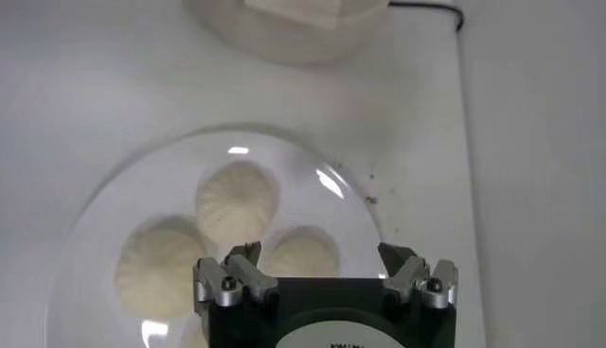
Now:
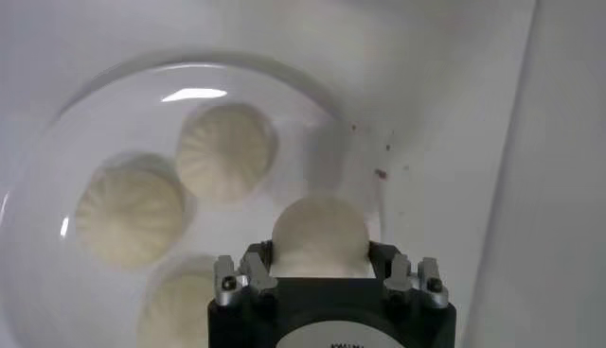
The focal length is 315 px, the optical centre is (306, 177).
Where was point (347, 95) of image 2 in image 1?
[330, 140]
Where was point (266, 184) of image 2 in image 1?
[275, 226]
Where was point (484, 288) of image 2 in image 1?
[488, 289]
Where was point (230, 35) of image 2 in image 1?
[227, 109]
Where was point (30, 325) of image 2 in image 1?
out of view
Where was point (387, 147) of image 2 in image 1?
[371, 177]
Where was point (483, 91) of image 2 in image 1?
[439, 120]
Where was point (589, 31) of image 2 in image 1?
[505, 63]
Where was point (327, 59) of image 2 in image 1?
[307, 115]
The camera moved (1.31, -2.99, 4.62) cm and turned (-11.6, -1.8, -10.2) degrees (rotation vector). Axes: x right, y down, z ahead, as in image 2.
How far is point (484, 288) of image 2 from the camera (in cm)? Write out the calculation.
Same point in image 1: (488, 289)
Lens distortion: small
Corrected for the turn = (488, 289) rotated by (11.6, 1.8, 10.2) degrees = (474, 252)
Disparity in y = 252 - 288 = -36 px
Pixels from centre = 252 - 177 = 75 px
Depth = (focal length * move down - pixels from centre * move ahead) / disparity = (315 * (-2.99) - 75 * 4.62) / (-36) = (-941.85 - 346.5) / (-36) = -1288.35 / (-36) = 35.8 cm
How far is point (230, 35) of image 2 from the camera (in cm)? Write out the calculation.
Same point in image 1: (227, 109)
Lens distortion: small
Corrected for the turn = (227, 109) rotated by (11.6, 1.8, 10.2) degrees = (252, 26)
Disparity in x = 252 - 230 = 22 px
Pixels from centre = 252 - 306 = -54 px
Depth = (focal length * move right - pixels from centre * move ahead) / disparity = (315 * 1.31 - (-54) * 4.62) / 22 = (412.65 - (-249.48)) / 22 = 662.13 / 22 = 30.1 cm
